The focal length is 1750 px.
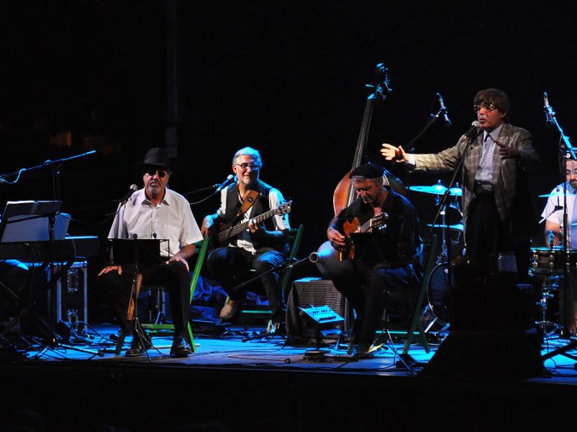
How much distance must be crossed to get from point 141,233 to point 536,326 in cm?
404

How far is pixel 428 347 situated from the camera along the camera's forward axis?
12404 mm

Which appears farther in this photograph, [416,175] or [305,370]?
[416,175]

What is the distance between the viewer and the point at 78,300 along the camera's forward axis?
1687cm

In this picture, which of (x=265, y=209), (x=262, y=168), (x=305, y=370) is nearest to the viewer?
(x=305, y=370)

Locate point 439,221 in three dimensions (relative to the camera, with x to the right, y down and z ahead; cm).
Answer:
(141, 5, 1633)

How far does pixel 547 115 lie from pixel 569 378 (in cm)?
541

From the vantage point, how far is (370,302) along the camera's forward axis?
1184 cm

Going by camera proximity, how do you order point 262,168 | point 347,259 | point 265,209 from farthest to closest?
point 262,168 → point 265,209 → point 347,259

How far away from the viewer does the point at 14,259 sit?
12336mm

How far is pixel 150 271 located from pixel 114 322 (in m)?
6.40

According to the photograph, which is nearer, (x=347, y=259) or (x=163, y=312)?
(x=347, y=259)

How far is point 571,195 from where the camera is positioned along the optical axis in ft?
50.6

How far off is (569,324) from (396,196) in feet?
10.3

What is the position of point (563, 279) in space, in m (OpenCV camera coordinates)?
(2.24, 0.52, 14.31)

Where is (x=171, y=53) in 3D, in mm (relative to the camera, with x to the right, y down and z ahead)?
(-1329, -1848, 19876)

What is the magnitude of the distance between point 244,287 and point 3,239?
3.80 m

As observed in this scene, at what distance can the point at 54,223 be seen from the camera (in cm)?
1220

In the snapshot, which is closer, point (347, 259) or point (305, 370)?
point (305, 370)

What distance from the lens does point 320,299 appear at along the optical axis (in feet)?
47.3

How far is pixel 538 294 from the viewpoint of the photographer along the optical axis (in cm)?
1335

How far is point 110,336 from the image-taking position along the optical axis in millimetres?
13679

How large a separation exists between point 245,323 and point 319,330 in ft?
11.2
